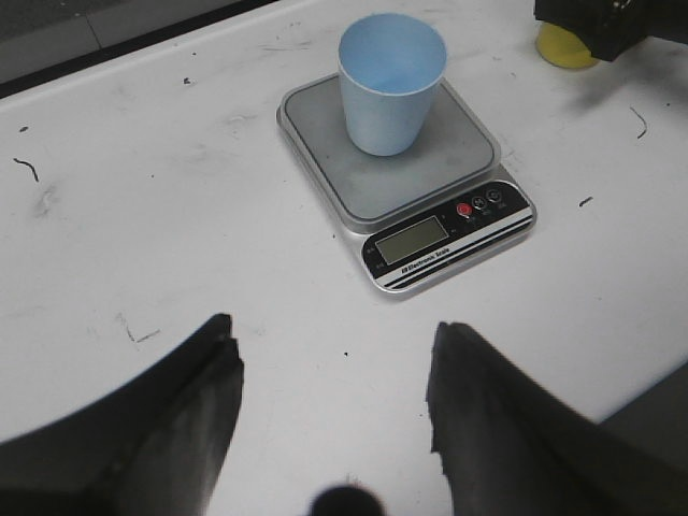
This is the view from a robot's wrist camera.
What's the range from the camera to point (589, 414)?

Roughly 36.1 centimetres from the viewpoint.

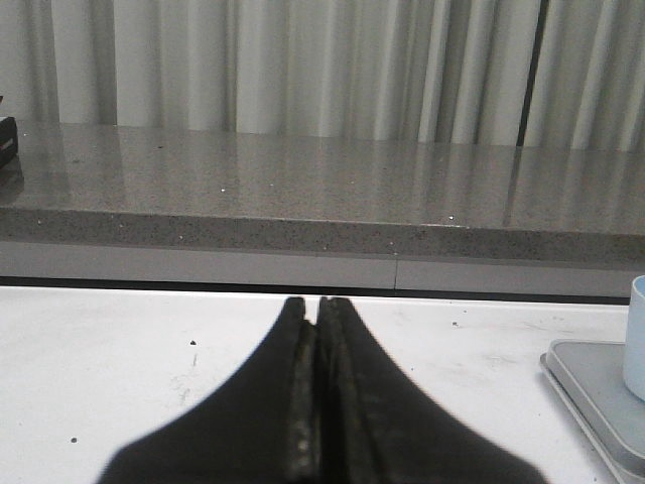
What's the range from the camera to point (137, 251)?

Roughly 58.3 centimetres from the viewpoint.

